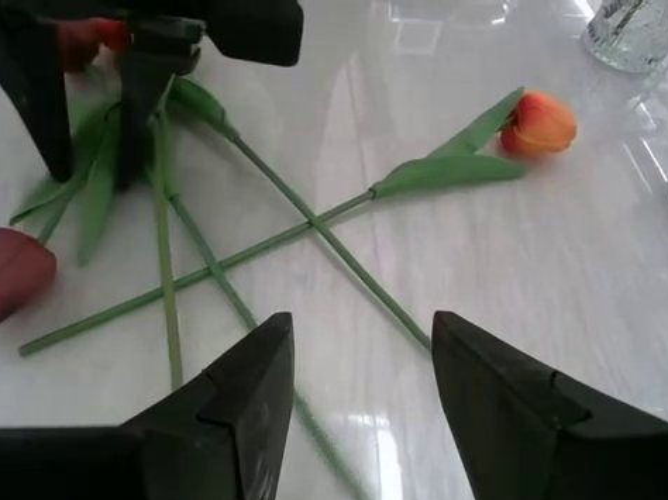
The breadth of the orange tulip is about 0.040 meters.
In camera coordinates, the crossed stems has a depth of 0.240 meters.
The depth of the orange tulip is 0.270 meters.
